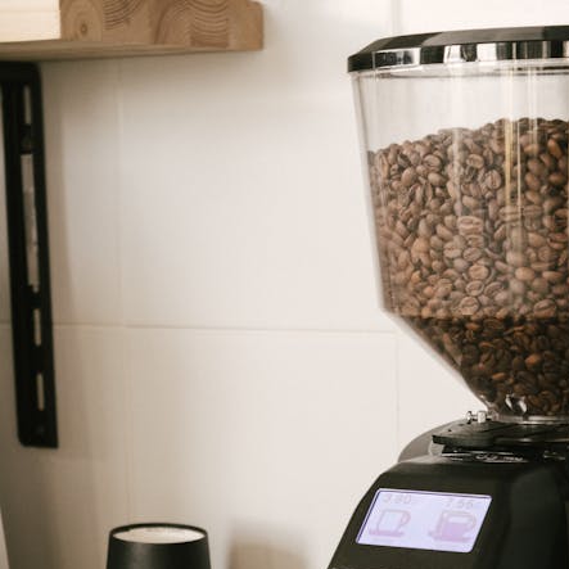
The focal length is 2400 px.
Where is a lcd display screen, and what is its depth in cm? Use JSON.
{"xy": [424, 520], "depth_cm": 129.9}
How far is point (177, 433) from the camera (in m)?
1.764
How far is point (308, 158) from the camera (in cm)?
165.6
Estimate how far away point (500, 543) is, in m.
1.274
